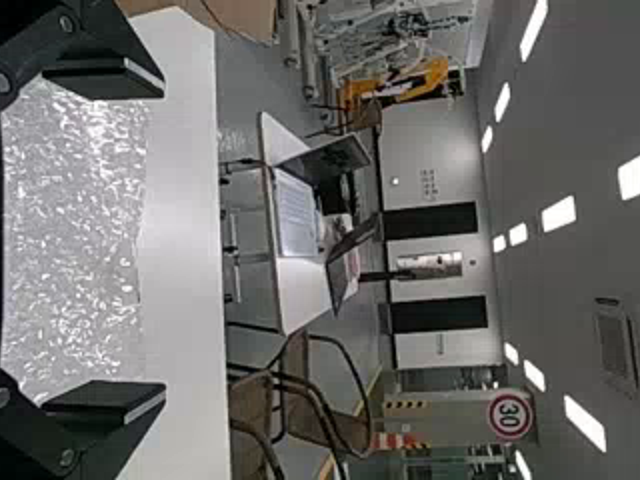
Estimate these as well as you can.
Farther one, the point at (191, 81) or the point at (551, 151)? The point at (551, 151).
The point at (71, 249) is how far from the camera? Roughly 1.1 feet.
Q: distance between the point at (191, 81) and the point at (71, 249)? Roughly 1.1 feet.
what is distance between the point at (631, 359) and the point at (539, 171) Roughly 8.5 feet.
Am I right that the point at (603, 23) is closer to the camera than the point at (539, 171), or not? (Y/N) Y.
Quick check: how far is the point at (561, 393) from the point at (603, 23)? Roughly 13.2 feet.
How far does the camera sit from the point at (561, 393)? Roughly 16.2 feet.
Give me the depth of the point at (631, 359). Roughly 10.5 feet.
